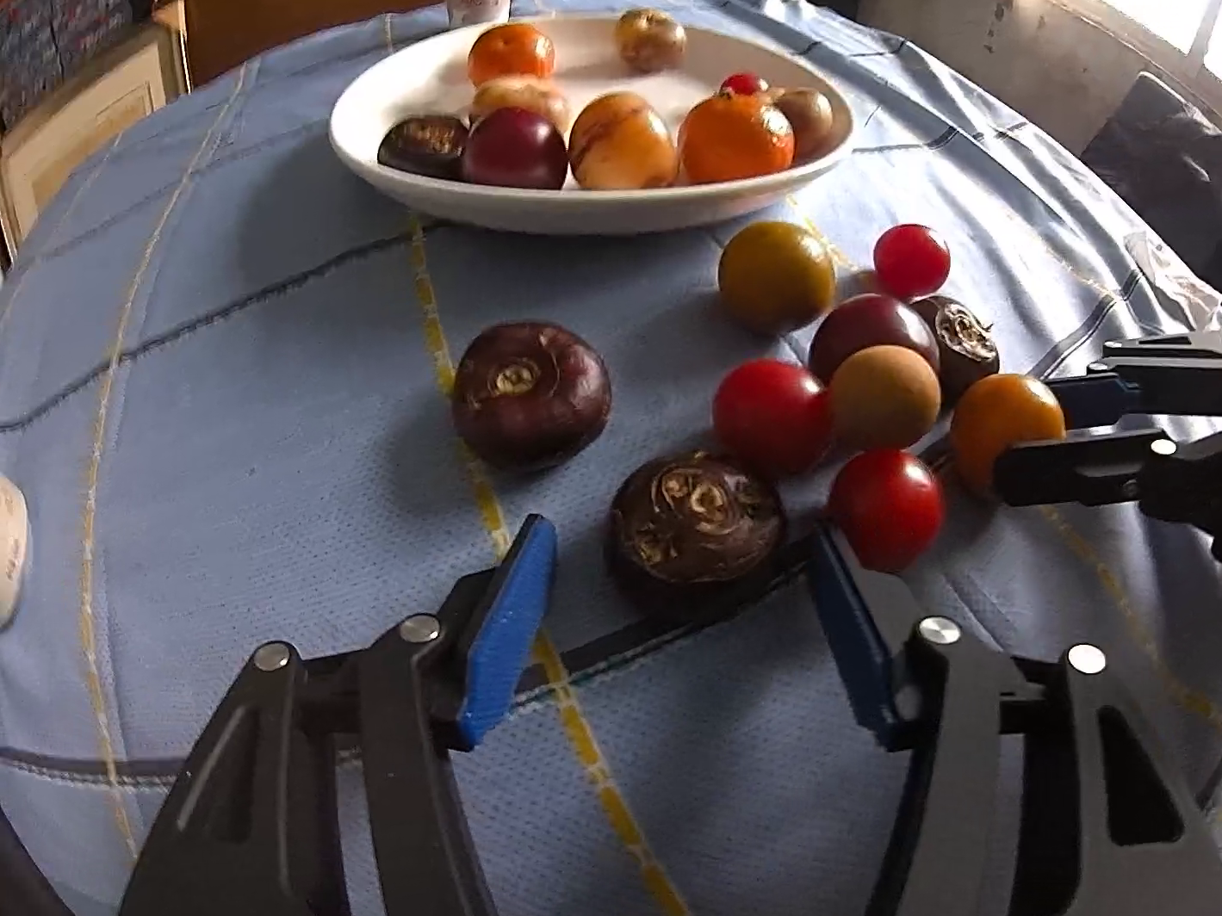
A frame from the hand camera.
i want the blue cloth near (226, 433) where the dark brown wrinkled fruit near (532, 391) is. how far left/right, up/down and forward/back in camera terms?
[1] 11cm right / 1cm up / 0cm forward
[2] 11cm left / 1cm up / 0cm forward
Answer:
[1] 11cm right / 1cm up / 0cm forward
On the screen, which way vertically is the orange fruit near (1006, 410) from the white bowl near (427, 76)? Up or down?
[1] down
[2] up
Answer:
[1] down
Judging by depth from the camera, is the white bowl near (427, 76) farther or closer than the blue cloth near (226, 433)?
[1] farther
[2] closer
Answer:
[1] farther
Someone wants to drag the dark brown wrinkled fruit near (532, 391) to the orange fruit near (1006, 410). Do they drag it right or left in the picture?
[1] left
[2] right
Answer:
[2] right
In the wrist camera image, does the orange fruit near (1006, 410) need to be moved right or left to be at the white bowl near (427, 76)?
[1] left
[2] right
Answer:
[1] left
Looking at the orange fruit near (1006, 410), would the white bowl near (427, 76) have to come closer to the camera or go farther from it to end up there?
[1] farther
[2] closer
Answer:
[2] closer
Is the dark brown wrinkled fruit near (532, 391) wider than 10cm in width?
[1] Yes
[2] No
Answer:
[2] No
